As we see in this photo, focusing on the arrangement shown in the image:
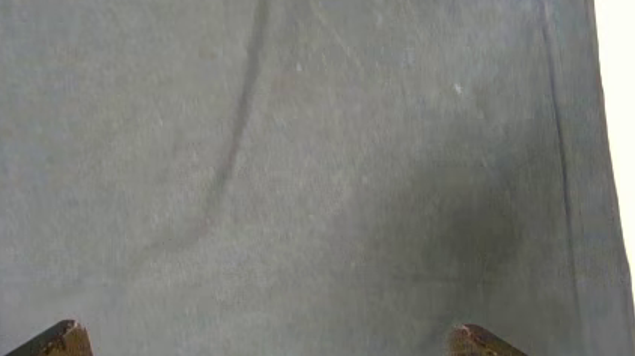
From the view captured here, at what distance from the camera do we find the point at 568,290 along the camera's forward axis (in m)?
0.240

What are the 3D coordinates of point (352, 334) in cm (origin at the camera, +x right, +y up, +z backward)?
(1.8, -8.5, -26.9)

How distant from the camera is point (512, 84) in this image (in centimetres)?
23.1

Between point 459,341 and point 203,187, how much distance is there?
8.06 inches

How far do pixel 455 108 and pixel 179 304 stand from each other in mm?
193

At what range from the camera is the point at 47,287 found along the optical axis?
31.6cm

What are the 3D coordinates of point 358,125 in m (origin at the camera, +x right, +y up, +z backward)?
(0.020, 0.027, -0.250)

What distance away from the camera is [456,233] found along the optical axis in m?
0.247

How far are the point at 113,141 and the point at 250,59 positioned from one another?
0.101 metres

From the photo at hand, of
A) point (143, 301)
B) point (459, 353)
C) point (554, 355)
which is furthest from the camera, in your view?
point (143, 301)

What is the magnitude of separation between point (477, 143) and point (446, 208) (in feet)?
0.113

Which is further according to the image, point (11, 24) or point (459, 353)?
point (11, 24)

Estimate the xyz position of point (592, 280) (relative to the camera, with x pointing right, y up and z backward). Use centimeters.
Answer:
(12.5, -4.7, -23.7)

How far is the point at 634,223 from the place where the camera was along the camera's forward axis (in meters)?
0.229

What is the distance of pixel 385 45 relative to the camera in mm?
240

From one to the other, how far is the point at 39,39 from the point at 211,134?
0.130 metres

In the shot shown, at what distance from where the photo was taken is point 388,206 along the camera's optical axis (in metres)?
0.253

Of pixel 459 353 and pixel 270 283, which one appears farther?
pixel 270 283

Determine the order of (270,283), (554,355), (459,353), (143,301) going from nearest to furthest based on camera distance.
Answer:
(459,353) → (554,355) → (270,283) → (143,301)

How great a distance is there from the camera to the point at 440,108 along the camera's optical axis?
239mm

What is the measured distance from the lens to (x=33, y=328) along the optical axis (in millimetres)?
325

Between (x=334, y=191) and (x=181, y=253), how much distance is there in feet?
0.335

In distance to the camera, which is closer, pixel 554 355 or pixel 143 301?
pixel 554 355
